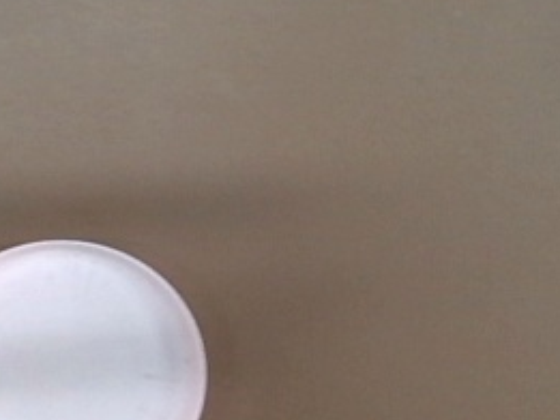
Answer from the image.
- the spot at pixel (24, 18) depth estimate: 0.485 meters
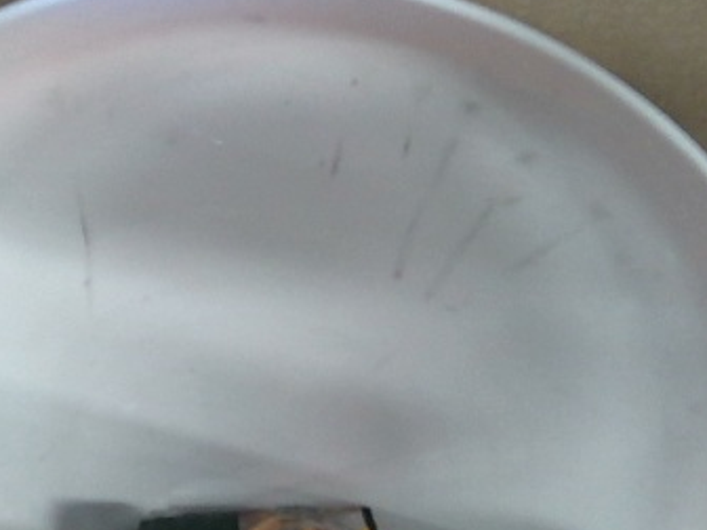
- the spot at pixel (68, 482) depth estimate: 0.148 meters
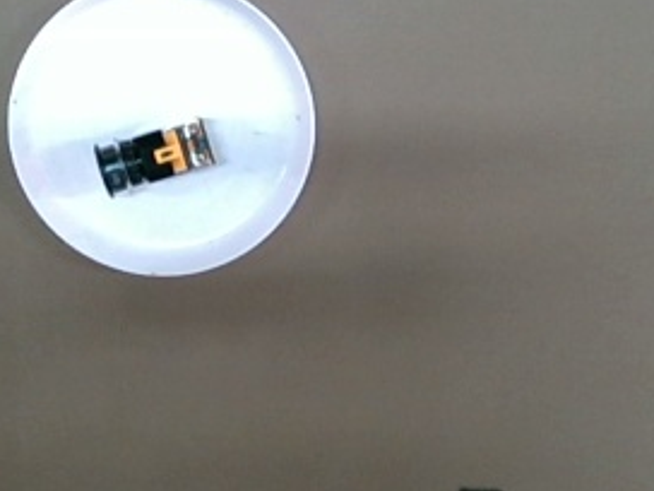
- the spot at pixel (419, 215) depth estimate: 0.607 meters
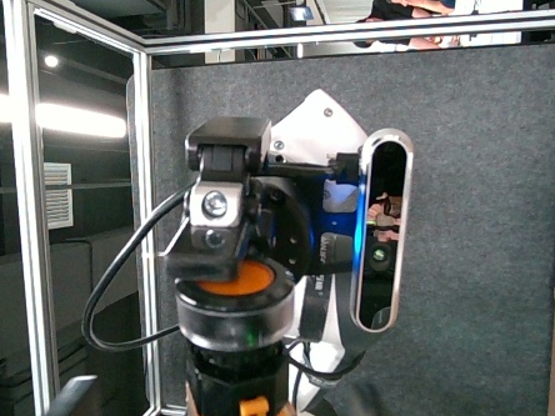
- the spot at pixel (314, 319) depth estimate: 0.363 meters
